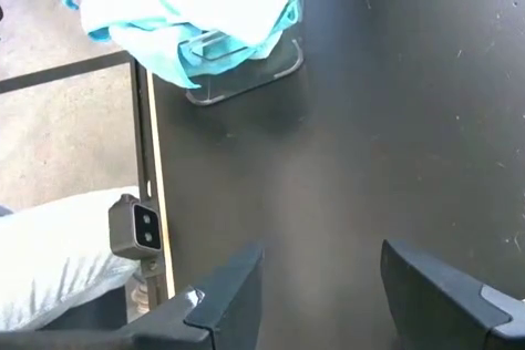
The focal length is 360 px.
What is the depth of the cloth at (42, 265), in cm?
61.3
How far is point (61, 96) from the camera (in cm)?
151.6
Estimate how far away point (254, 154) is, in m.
0.390
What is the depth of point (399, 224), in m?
0.347
